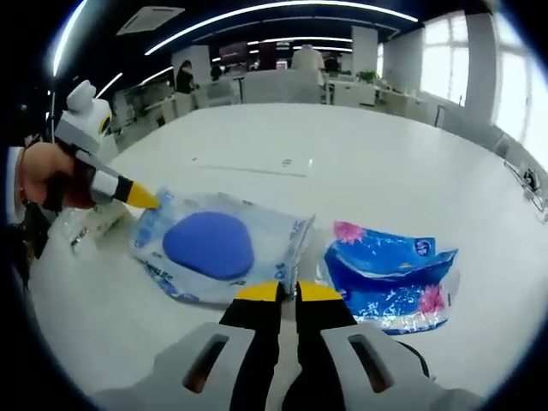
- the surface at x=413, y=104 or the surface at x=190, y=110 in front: The surface at x=413, y=104.
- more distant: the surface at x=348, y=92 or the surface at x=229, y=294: The surface at x=348, y=92.
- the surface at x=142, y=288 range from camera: 0.13 m.
